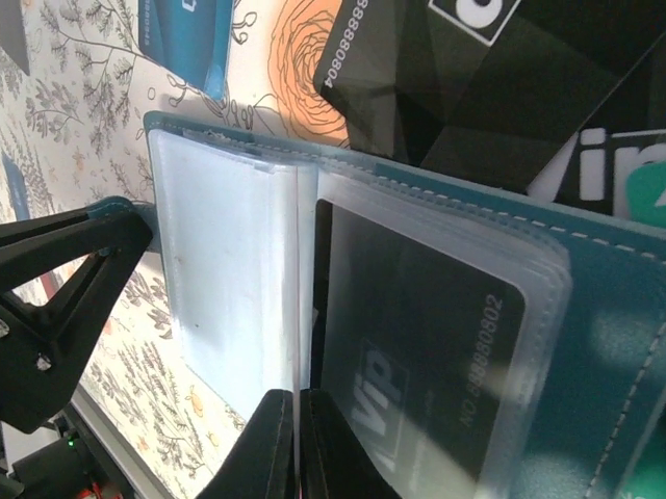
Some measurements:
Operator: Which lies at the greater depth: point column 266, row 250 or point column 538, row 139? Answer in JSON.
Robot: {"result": "point column 266, row 250"}
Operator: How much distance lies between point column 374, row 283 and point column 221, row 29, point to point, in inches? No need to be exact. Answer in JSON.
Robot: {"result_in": 3}
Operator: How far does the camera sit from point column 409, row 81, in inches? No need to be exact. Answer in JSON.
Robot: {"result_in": 4}
